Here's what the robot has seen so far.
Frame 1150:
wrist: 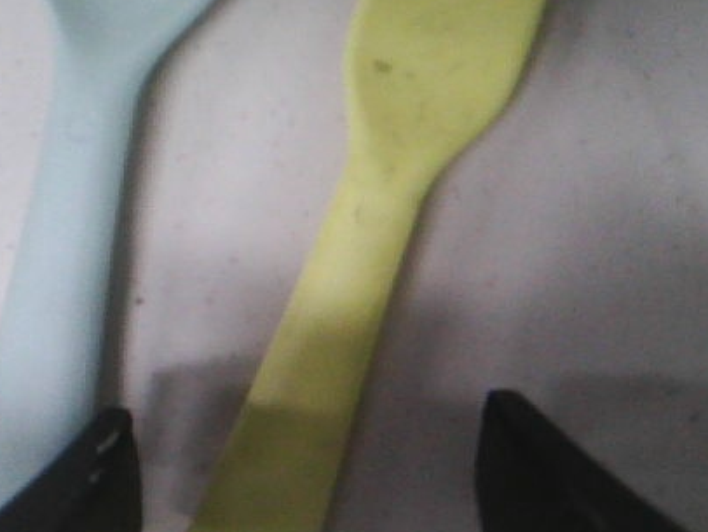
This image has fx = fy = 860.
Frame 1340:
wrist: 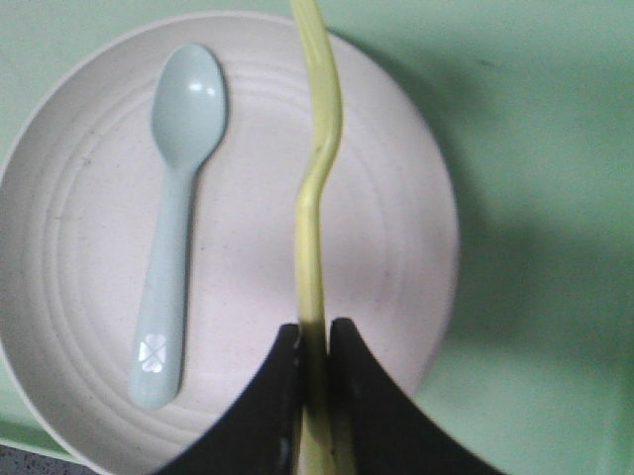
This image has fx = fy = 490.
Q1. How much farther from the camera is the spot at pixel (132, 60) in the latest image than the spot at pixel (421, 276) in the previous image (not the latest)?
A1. 87 millimeters

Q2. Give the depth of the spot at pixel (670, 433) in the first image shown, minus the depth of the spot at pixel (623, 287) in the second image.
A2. -76 millimeters

